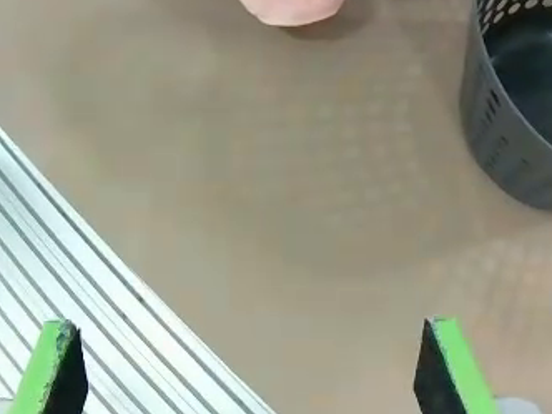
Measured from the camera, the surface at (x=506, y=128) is 39.8 cm away.
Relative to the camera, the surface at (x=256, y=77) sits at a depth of 58.0 cm.
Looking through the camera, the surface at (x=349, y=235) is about 54.1 cm away.
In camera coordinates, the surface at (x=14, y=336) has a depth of 70.7 cm.
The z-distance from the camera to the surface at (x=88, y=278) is 71.1 cm.
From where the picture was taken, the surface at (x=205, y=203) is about 56.1 cm away.
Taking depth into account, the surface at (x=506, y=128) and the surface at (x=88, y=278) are 51.9 cm apart.
